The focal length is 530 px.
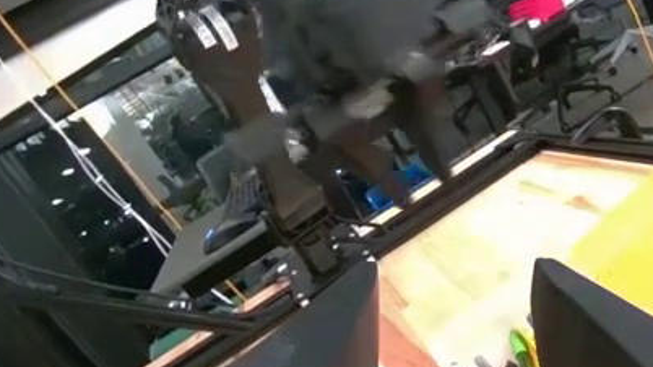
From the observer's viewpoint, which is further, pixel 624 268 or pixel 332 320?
pixel 624 268

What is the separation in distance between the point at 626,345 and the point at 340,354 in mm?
37

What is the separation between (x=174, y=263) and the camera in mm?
1216

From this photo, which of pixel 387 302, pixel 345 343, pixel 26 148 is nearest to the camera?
pixel 345 343

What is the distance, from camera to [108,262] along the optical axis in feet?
11.951

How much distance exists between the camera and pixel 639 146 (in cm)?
55.9

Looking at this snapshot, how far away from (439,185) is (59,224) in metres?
3.325

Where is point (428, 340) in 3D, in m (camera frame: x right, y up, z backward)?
(0.098, -0.151, -0.495)

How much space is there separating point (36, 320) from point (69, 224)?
317.0 cm

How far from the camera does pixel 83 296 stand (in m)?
0.709

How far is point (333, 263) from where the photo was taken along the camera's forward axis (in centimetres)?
74.7

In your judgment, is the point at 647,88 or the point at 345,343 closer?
the point at 345,343

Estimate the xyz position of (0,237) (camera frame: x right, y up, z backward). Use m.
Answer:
(-1.512, -0.257, -2.702)

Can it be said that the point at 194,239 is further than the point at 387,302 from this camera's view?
Yes

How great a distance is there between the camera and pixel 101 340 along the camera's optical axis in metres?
2.945

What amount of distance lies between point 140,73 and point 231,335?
3.179 meters

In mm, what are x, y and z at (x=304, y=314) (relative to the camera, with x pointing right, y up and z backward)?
(-3, -20, -80)

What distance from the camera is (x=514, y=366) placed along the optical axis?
1.248ft

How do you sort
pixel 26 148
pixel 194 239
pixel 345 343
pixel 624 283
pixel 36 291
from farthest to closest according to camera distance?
pixel 26 148 > pixel 194 239 > pixel 36 291 > pixel 624 283 > pixel 345 343

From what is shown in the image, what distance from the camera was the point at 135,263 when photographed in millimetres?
3682

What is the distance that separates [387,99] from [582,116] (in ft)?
11.000

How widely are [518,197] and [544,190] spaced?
3.9 cm

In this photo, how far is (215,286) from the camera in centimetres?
108.4
